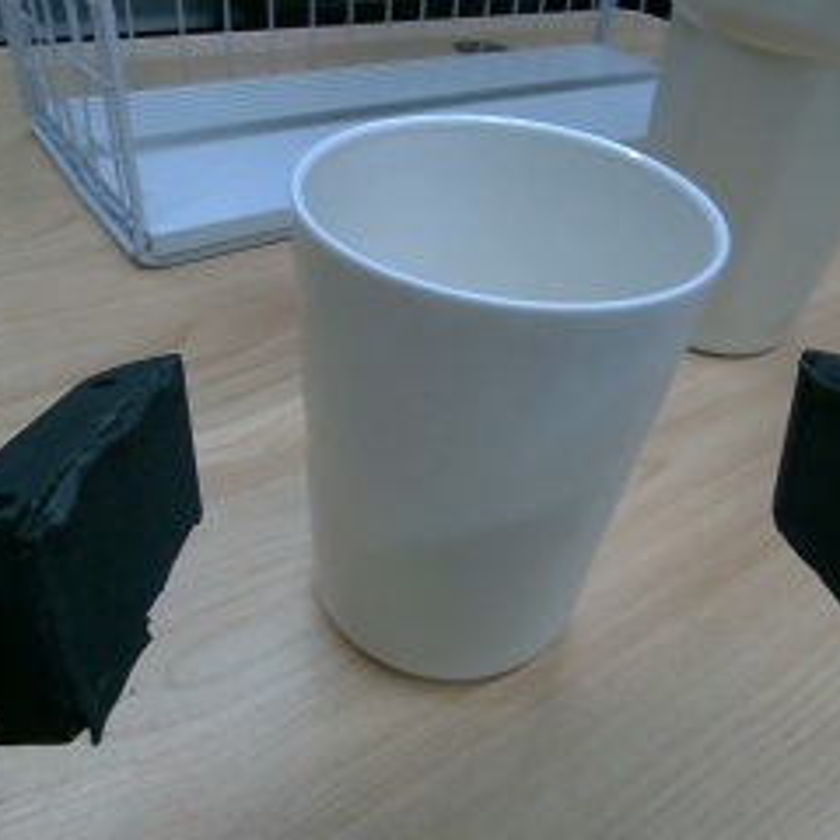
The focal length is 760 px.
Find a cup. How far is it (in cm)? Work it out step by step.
Location: (512, 250)
Edge pixels: (511, 120), (511, 670)
Size in pixels = 670 - 120 = 550 px
Physical size ≈ 12.0 cm
Distance from the camera = focal length × physical size / size in pixels = 760 × 12.0 / 550 = 16.6 cm
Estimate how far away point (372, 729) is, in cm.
16.4
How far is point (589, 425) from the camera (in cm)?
12.6
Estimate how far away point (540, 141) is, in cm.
15.5
